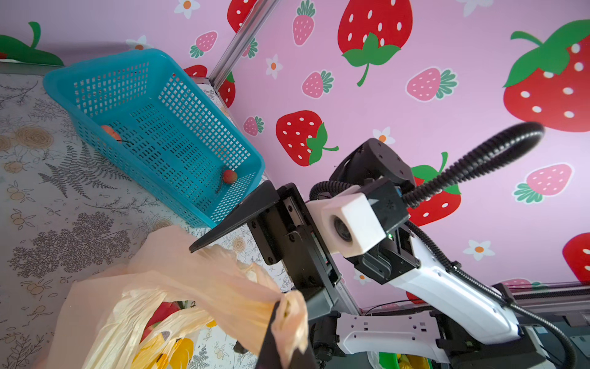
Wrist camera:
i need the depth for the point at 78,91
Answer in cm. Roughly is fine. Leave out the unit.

34

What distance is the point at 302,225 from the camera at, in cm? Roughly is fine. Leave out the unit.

19

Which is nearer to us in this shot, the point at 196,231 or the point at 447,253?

point at 196,231

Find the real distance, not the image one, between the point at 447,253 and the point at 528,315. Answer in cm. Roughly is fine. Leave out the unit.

35

